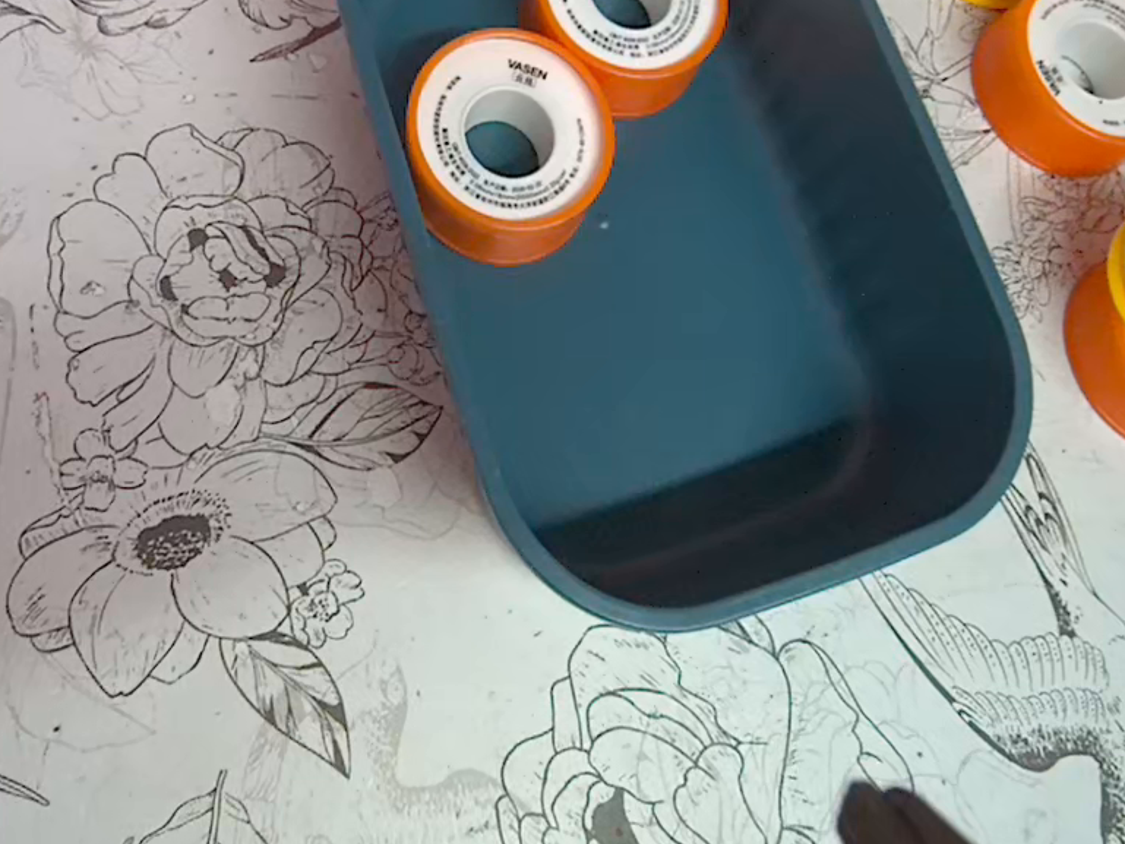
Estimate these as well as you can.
1. Can the hand, opened 10cm, get around the spool located at x=495, y=84? Write 1 for yes and 0 for no.
1
